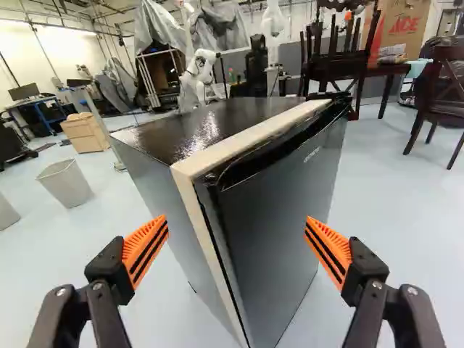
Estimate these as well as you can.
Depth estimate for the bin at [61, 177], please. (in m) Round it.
Roughly 1.43 meters from the viewpoint.
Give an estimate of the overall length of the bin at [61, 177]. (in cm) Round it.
My estimate is 41 centimeters.
